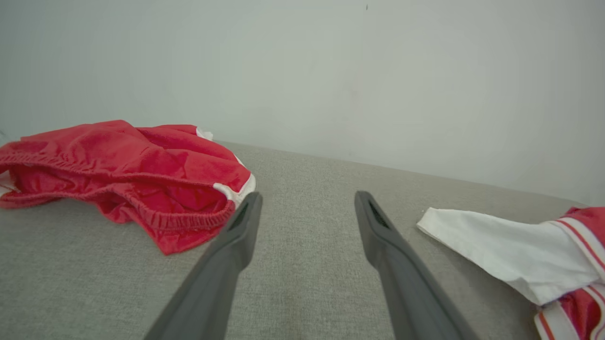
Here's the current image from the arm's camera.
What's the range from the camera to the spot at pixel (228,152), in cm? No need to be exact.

27 cm

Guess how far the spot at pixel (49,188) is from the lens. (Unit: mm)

175 mm

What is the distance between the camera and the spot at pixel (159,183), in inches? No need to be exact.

8 in

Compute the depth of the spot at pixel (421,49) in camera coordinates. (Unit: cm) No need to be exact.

48 cm

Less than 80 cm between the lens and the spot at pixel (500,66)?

yep

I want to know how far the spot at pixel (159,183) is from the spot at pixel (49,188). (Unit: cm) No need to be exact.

8 cm

